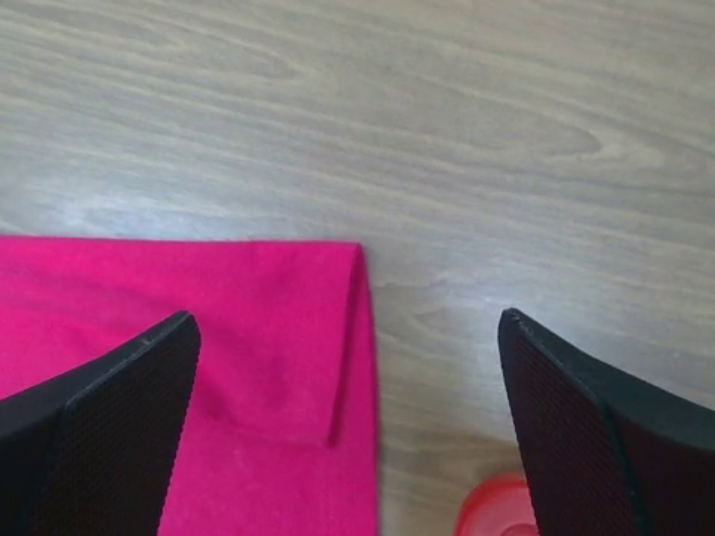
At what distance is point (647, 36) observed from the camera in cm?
27.6

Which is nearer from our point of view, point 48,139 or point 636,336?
point 636,336

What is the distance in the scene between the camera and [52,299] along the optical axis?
28.6 centimetres

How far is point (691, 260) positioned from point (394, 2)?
0.621 ft

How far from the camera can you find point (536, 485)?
0.389ft

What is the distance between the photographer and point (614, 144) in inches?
10.78

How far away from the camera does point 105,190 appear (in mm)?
293

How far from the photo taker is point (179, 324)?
139 mm

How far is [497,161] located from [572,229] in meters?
0.047

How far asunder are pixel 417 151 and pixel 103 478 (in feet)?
0.708

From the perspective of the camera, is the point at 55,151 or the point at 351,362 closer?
the point at 351,362

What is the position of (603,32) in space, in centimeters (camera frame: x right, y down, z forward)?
(12.0, -11.5, 27.8)

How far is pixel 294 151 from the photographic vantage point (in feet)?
0.939

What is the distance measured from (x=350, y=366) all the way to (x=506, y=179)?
0.115 meters

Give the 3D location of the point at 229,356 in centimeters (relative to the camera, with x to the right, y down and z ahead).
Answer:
(-6.0, 4.1, 27.6)

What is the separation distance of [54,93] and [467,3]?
21.5 cm

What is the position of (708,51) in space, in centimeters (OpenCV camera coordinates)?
(17.0, -10.5, 27.3)

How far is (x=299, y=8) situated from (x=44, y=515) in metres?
0.268

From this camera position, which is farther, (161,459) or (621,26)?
(621,26)

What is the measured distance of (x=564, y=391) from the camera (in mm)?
100

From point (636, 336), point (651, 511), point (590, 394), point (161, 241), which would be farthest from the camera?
point (161, 241)

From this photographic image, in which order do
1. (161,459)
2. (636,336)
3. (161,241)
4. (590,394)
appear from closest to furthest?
(590,394) < (161,459) < (636,336) < (161,241)

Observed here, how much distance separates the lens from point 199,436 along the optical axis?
27.7cm
